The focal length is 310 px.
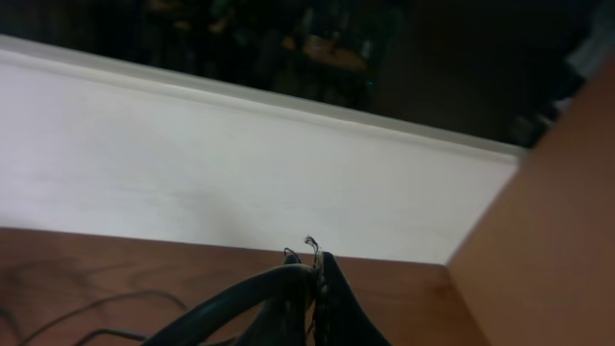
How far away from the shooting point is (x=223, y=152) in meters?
0.59

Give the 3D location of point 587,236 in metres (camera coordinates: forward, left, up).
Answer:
(0.553, -0.507, -0.117)

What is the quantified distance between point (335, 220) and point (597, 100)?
55.0 centimetres

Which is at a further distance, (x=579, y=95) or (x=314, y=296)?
(x=579, y=95)

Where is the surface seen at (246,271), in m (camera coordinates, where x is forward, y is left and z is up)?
(0.695, 0.130, -0.223)

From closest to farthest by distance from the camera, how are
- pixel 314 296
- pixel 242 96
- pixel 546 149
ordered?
pixel 314 296, pixel 242 96, pixel 546 149

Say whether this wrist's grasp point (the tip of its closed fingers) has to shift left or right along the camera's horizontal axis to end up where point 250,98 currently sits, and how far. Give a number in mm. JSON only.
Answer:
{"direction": "left", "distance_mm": 95}

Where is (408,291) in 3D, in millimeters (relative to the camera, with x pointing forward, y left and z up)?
(766, -257, -296)

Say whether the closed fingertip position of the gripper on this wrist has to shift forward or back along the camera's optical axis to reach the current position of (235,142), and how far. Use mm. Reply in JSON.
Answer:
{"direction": "forward", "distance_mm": 484}

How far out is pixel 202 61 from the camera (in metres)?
0.75

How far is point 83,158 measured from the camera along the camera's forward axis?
557 mm

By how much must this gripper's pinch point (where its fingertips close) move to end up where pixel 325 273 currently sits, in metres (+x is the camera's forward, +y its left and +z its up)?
(-0.016, -0.005, 0.009)

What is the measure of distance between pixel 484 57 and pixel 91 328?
36.48 inches

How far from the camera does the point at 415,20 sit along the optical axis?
650 mm

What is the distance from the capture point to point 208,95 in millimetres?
523

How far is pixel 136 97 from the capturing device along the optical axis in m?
0.51

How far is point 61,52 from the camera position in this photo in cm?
49.8

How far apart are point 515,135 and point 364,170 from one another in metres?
0.42

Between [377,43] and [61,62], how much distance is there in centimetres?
59.4

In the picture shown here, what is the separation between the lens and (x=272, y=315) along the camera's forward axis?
0.06 meters

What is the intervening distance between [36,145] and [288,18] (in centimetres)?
56.1

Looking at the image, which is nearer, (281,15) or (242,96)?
(242,96)

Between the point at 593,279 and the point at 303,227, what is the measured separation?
54.4 cm

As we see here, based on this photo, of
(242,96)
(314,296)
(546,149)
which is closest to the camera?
(314,296)

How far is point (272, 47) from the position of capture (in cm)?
75.8

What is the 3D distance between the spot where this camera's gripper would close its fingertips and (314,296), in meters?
0.03
